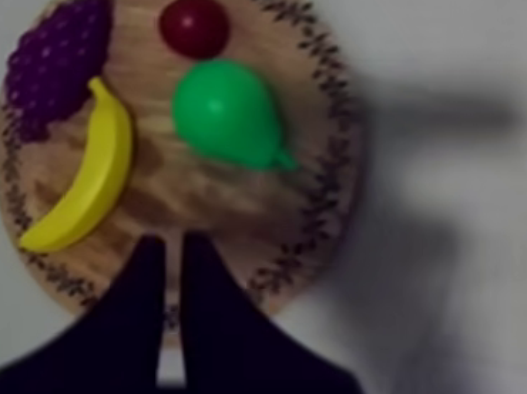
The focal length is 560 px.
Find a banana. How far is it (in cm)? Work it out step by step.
Pixel: (86, 171)
Endpoints: (54, 251), (120, 103)
Size in the image = √((120 − 54)² + (251 − 103)²) = 162 px
Actual size ≈ 12.4 cm
Depth = focal length × actual size ÷ size in the image = 560 × 12.4 ÷ 162 = 42.9 cm
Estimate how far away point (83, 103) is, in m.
0.440
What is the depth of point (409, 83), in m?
0.351
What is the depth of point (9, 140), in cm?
45.8
